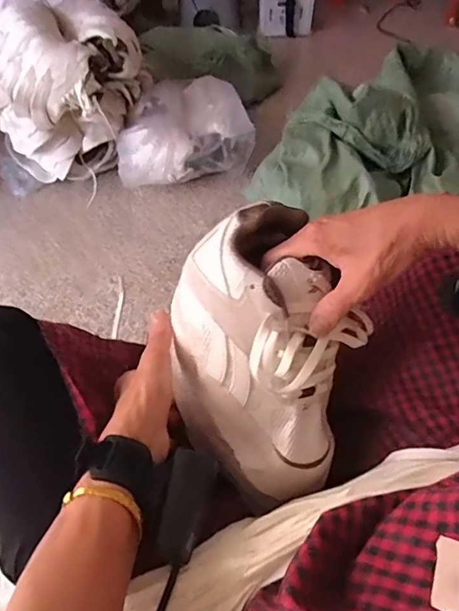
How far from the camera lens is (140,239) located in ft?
3.75

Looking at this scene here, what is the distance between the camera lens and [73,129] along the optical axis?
1203 millimetres

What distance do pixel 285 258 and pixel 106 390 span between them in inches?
7.59

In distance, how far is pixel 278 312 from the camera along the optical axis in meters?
0.37

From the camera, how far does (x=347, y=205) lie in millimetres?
1039

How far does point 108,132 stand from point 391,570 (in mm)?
1156

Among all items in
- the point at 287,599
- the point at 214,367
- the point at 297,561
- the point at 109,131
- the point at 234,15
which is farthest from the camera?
the point at 234,15

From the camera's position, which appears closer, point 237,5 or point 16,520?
point 16,520

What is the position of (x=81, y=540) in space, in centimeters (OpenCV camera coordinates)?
(-8.5, 13.5, 27.4)

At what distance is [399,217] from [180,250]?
31.78 inches

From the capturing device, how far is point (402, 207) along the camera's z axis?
349 mm

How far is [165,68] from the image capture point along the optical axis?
1602 millimetres

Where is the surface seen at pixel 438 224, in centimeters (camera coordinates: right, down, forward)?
(14.3, -5.6, 33.4)

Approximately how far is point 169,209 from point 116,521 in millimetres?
993

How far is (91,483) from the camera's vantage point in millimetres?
308

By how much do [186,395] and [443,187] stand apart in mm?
832

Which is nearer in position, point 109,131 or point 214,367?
point 214,367

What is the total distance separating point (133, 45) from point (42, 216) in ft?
1.54

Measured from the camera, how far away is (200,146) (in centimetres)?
118.9

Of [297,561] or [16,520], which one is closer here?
[297,561]

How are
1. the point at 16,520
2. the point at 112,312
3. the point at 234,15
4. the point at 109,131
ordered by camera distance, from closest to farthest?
the point at 16,520 < the point at 112,312 < the point at 109,131 < the point at 234,15

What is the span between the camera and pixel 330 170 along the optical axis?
1.07 meters

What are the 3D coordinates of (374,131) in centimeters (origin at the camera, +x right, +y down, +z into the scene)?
(31.5, -38.0, 105.9)
